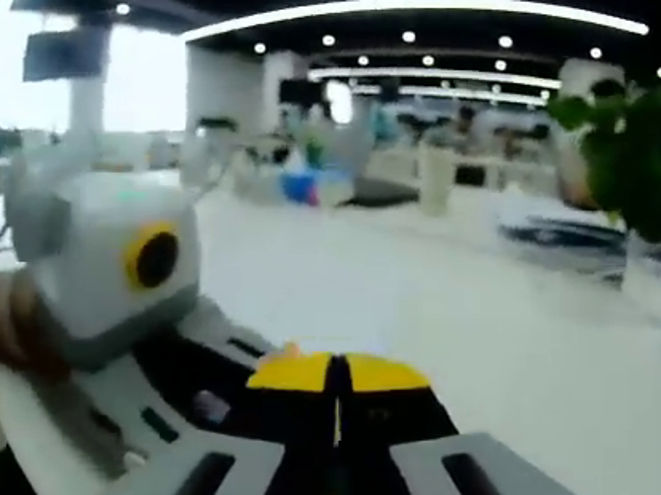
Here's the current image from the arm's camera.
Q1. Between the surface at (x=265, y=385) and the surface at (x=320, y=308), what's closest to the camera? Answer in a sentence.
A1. Checking the surface at (x=265, y=385) against the surface at (x=320, y=308), the one with less depth is the surface at (x=265, y=385).

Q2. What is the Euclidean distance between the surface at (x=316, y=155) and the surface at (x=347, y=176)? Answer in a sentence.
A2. Measured point to point, the surface at (x=316, y=155) and the surface at (x=347, y=176) are 17.8 in apart.

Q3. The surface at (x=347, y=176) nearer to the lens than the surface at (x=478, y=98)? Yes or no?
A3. yes

